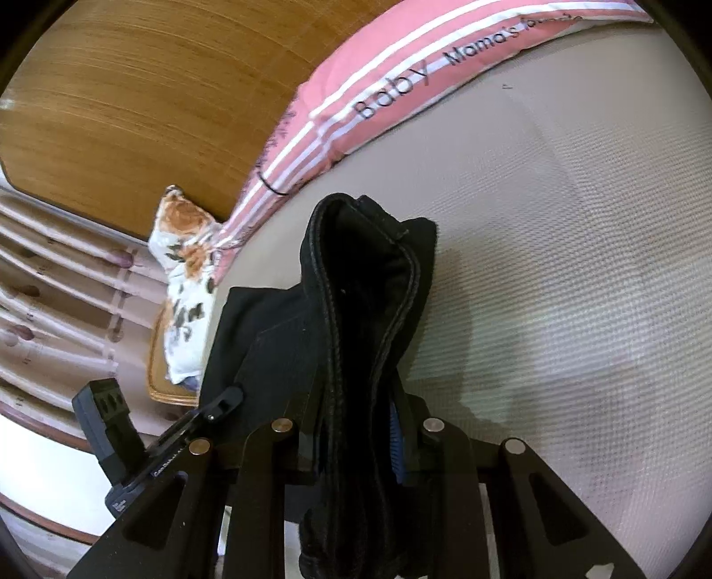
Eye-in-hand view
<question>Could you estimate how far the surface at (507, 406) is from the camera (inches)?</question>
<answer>4.6 inches or so.</answer>
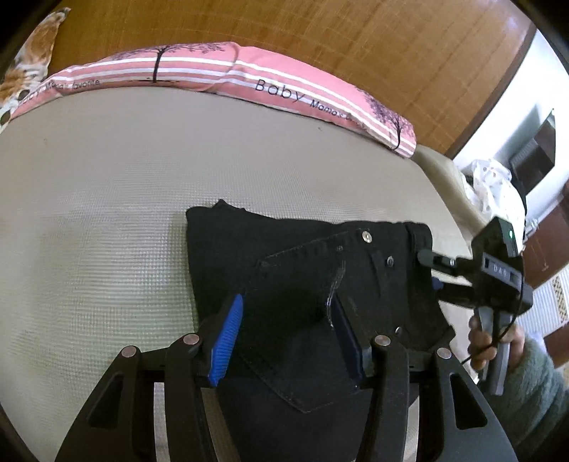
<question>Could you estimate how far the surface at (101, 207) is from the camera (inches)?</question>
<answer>5.9 inches or so.</answer>
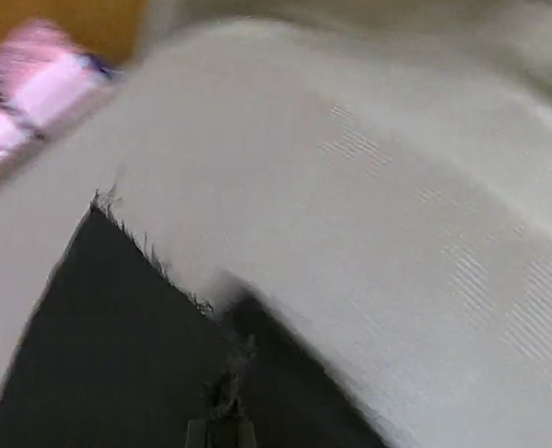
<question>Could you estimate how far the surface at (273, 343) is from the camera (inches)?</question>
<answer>8.3 inches or so.</answer>
